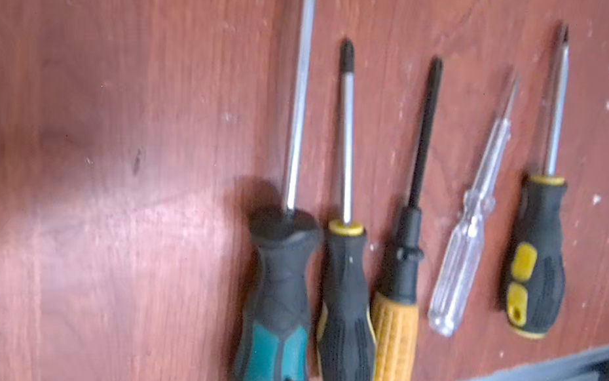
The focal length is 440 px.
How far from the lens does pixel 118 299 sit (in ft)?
0.544

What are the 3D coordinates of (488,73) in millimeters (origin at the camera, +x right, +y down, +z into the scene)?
(86, -55, 247)

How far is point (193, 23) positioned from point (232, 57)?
2.0cm

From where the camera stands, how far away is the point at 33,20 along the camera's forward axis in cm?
12.0

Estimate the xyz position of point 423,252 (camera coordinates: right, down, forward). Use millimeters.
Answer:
(52, 27, 237)

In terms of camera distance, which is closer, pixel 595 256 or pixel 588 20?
pixel 588 20

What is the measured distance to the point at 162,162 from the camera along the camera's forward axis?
0.525ft

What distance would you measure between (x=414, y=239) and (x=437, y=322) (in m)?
0.060

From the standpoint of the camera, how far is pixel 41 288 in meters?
0.146

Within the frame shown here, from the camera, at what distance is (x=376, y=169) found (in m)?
0.224

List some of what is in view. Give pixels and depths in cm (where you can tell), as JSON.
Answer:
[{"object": "orange screwdriver", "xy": [394, 346], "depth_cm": 23.7}, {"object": "black screwdriver", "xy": [347, 324], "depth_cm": 21.4}, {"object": "yellow-patched screwdriver", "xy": [536, 264], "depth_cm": 28.5}, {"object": "clear screwdriver", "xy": [461, 264]}, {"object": "teal screwdriver", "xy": [274, 324], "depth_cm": 18.2}]

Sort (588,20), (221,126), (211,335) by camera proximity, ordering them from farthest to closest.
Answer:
(588,20) > (211,335) > (221,126)

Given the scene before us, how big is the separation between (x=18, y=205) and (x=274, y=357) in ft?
0.369

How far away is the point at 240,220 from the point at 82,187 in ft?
0.226

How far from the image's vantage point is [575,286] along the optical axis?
35.3cm

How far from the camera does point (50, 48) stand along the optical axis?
0.125 metres

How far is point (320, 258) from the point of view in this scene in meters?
0.220

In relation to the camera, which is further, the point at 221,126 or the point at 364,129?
the point at 364,129
